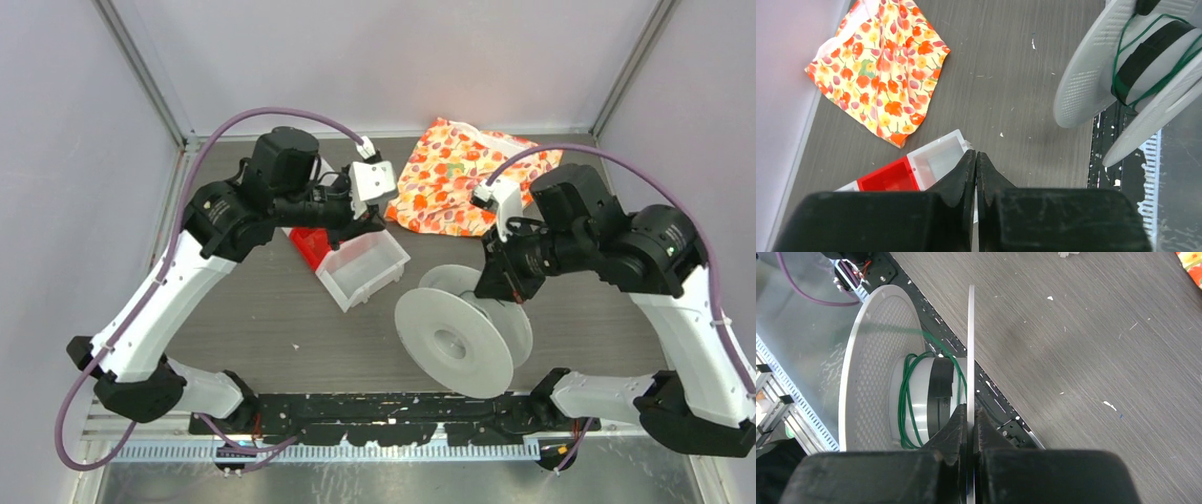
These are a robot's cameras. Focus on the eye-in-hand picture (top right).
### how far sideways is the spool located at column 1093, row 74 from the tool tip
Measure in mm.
Right 106 millimetres

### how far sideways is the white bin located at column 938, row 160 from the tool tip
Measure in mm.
Left 92 millimetres

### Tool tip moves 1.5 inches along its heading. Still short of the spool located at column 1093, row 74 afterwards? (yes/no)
Yes

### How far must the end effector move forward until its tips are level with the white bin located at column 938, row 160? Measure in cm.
About 19.9 centimetres

